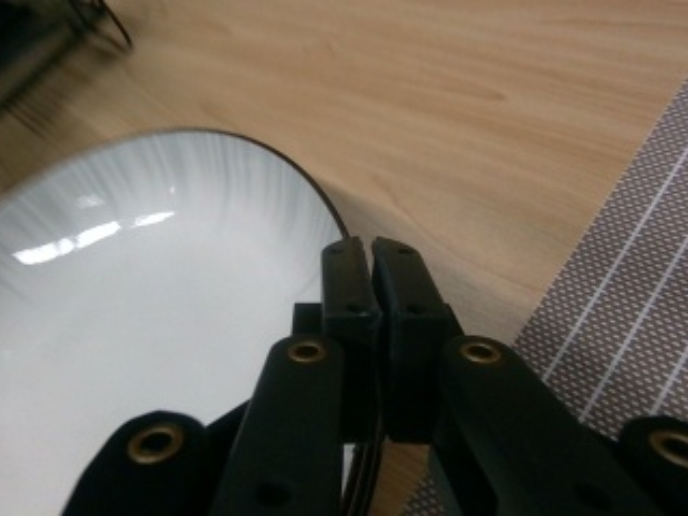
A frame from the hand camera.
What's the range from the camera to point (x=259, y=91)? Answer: Around 243 millimeters.
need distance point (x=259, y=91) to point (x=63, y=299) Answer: Around 139 millimeters.
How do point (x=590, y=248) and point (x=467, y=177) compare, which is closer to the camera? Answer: Point (x=590, y=248).
